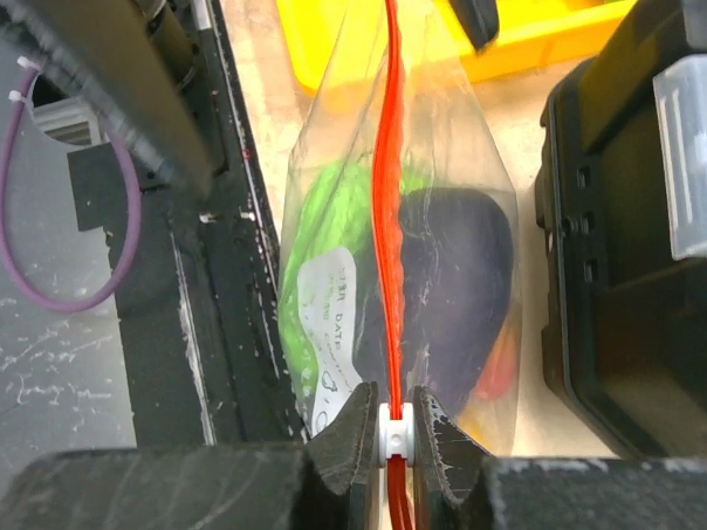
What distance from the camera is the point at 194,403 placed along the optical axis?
1.170 ft

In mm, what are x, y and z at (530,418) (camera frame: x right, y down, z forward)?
(122, 106, 337)

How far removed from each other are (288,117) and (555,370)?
27.8 centimetres

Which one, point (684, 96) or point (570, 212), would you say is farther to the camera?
point (570, 212)

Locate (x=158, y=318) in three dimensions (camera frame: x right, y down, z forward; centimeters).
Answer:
(-13.6, 3.8, 37.4)

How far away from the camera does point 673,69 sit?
0.17 m

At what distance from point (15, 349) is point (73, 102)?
0.631 ft

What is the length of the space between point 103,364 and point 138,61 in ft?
0.99

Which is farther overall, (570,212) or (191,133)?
(570,212)

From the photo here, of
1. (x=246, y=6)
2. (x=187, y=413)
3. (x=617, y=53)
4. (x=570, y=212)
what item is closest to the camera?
(x=617, y=53)

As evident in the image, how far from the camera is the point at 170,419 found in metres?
0.35

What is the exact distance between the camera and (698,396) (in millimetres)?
158

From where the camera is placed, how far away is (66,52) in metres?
0.10

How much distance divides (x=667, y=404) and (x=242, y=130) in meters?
0.35

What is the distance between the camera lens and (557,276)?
0.25 m

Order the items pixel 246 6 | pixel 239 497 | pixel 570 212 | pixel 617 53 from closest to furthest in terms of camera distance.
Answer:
1. pixel 239 497
2. pixel 617 53
3. pixel 570 212
4. pixel 246 6

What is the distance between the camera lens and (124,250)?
0.39 metres

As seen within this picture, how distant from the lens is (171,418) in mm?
355

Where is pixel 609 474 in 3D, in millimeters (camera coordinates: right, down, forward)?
(17, 14, 31)

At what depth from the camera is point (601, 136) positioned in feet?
0.74

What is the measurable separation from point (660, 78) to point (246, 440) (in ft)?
1.03

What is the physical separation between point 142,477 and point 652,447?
240 millimetres

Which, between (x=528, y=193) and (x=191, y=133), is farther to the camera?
(x=528, y=193)
